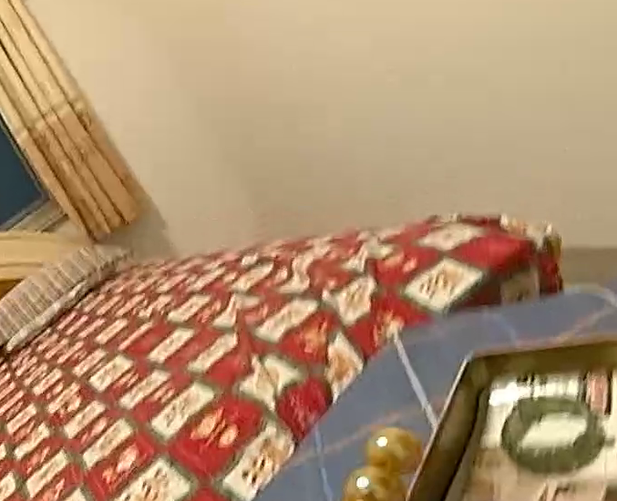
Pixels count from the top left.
farther from viewpoint pixel x=452, y=58 vs pixel x=154, y=217: Pixel x=154, y=217
pixel x=383, y=9 observed depth: 1.57m
range pixel x=272, y=288 to pixel x=176, y=220: 1.78m
pixel x=272, y=288 camera distance: 0.87m
depth to pixel x=513, y=378: 0.38m
